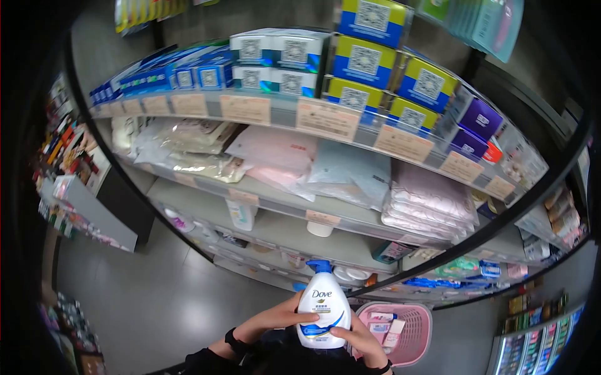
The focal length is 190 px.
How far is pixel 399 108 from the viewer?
0.143 meters

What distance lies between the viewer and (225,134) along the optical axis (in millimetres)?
263

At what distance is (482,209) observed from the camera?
0.343 meters

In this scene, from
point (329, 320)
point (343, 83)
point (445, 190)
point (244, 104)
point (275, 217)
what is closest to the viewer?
point (343, 83)

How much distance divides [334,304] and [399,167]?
0.282m

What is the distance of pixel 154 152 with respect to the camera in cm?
30.1

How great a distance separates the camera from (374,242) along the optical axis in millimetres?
529

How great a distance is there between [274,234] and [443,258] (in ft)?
1.389

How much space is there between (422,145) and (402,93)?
0.054 m

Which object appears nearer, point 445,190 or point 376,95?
point 376,95

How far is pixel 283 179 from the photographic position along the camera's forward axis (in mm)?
315

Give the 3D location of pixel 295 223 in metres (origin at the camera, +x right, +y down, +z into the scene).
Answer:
(-0.044, 0.076, 0.536)

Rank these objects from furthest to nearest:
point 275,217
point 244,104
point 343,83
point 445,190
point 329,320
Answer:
1. point 275,217
2. point 329,320
3. point 445,190
4. point 244,104
5. point 343,83

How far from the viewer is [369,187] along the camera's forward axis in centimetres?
27.4

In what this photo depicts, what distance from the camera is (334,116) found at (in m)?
0.159

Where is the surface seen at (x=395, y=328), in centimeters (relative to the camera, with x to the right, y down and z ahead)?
(44.0, 69.3, 75.7)

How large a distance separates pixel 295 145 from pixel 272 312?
31.7cm

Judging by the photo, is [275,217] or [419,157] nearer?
[419,157]

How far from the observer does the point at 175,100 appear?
167mm

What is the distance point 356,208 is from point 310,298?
20.5cm

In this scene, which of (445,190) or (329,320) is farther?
(329,320)

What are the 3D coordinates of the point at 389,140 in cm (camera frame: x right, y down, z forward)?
(7.3, -5.2, 16.3)

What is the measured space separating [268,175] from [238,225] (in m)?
0.238
